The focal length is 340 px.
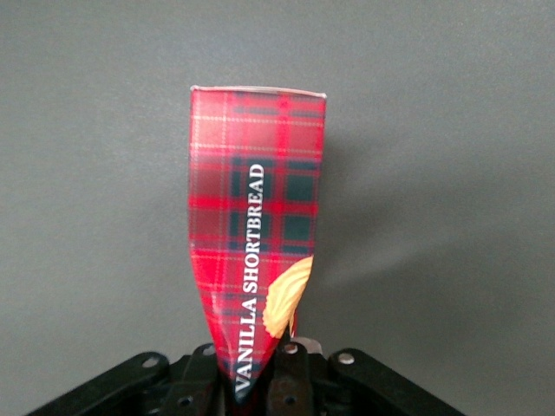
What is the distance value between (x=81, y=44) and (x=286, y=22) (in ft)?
0.409

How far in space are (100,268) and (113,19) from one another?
0.154 meters

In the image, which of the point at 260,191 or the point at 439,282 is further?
the point at 439,282

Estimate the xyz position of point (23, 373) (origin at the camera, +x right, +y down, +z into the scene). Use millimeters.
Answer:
(-175, 110, 229)

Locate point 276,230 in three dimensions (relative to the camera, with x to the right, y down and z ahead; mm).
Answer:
(-1, 6, 102)

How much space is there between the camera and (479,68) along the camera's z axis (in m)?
0.195

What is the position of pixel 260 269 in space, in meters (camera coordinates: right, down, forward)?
(-0.006, 0.017, 0.103)

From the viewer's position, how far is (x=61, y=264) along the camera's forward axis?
21.9cm

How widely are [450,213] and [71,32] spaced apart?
0.255m

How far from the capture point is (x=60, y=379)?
0.751 feet

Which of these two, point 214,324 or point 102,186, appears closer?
point 214,324

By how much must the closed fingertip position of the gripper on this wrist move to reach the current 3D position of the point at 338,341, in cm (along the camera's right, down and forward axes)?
(5.0, 3.1, 5.4)

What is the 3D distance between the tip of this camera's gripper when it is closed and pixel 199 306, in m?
0.069

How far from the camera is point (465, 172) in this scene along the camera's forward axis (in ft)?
0.662

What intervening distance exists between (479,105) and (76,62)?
0.243m

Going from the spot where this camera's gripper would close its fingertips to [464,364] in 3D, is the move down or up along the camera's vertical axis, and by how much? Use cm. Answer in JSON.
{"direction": "down", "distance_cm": 4.6}

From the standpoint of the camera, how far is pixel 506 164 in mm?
200

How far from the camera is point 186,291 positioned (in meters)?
0.218

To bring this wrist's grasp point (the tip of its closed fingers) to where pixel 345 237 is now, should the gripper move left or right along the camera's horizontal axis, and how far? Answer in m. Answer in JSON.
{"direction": "right", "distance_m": 0.053}

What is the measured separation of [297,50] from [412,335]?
191mm

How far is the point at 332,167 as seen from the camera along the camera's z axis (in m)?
0.205

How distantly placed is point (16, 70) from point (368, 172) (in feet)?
0.736

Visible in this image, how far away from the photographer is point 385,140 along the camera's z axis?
202 millimetres

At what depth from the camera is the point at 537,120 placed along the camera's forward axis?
19.7 cm

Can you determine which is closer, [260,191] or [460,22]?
[260,191]
